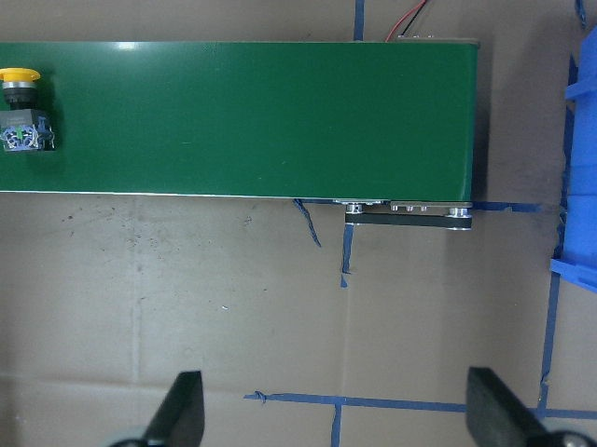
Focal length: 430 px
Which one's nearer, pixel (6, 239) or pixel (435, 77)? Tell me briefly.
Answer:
Pixel (435, 77), I think.
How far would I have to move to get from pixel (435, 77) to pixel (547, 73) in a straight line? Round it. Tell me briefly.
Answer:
About 6 in, straight-line.
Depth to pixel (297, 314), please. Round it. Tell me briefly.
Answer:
Roughly 20 in from the viewpoint.
